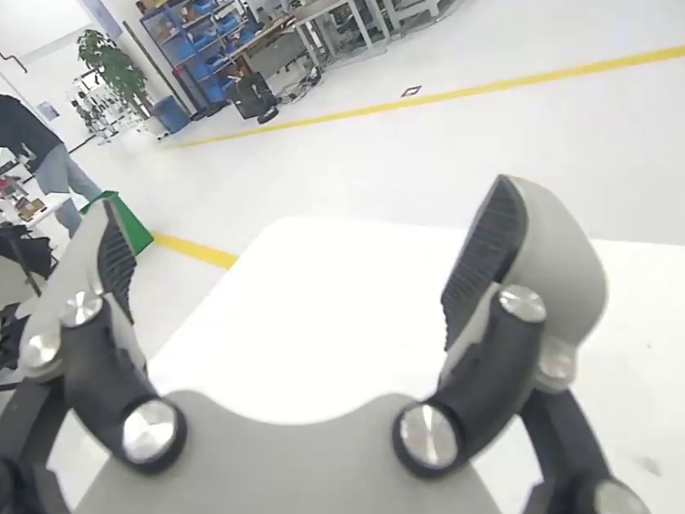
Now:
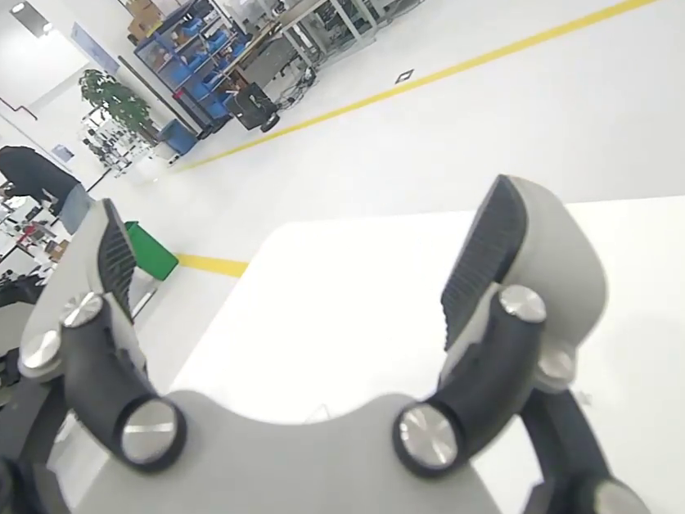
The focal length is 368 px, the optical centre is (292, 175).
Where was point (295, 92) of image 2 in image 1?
[298, 89]
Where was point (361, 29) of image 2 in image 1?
[373, 38]
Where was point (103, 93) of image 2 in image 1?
[101, 57]
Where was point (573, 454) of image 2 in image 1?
on the gripper
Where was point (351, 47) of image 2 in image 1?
[361, 54]
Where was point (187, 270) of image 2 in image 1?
[164, 251]
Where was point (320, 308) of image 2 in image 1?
[327, 311]
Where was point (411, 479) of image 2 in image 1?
on the gripper
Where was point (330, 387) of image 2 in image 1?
[336, 402]
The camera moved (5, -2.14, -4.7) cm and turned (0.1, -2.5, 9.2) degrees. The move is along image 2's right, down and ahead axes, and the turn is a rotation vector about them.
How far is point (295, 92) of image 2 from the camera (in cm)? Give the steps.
Match in image 1: (298, 89)
Lens distortion: small
Without the rotation = (298, 89) rotated by (-0.1, 2.5, -9.2) degrees = (300, 88)
Shift in x = 300 - 295 = 5 px, too small to triangulate
Depth by eye ≈ 399.4 cm
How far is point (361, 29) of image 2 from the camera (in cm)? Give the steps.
Match in image 1: (373, 38)
Lens distortion: small
Without the rotation = (373, 38) rotated by (-0.1, 2.5, -9.2) degrees = (367, 25)
Shift in x = 367 - 361 = 6 px, too small to triangulate
Depth by eye ≈ 397.9 cm
